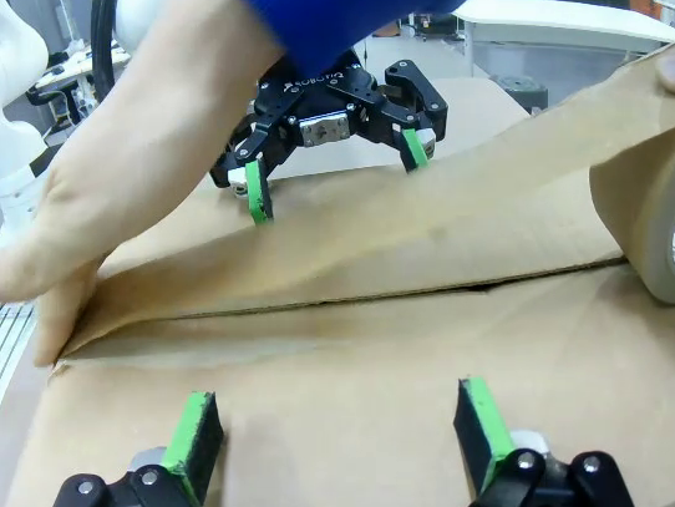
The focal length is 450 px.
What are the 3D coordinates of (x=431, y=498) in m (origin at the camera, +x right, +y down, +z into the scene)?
(0.028, 0.072, 0.118)

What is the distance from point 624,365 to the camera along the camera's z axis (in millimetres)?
144

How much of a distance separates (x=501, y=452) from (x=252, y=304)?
140 mm

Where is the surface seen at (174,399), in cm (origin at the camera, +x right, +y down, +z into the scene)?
(-6.7, 6.0, 17.2)

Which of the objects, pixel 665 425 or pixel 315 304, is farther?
pixel 315 304

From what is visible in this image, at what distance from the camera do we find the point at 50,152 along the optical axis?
565 mm

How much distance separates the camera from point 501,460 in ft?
0.312

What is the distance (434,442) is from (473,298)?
0.284 feet

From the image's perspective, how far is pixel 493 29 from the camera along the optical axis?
1208mm

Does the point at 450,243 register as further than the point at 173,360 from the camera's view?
Yes

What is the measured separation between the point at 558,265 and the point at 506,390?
93 millimetres

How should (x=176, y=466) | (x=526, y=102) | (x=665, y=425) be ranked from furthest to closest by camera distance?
(x=526, y=102), (x=665, y=425), (x=176, y=466)

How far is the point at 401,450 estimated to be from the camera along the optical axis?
0.435 feet

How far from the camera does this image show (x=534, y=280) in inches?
8.16

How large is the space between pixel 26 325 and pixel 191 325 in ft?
1.750

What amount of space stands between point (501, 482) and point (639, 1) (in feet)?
16.926

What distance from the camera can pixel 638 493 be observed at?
0.345 ft

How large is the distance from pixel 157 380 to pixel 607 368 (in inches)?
7.24

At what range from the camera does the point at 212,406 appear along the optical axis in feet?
0.431

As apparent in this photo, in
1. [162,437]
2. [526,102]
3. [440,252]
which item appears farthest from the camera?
[526,102]

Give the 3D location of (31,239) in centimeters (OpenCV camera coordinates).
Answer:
(-11.5, -0.6, 14.3)

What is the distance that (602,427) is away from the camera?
0.413 feet

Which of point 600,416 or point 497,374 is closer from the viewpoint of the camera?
point 600,416
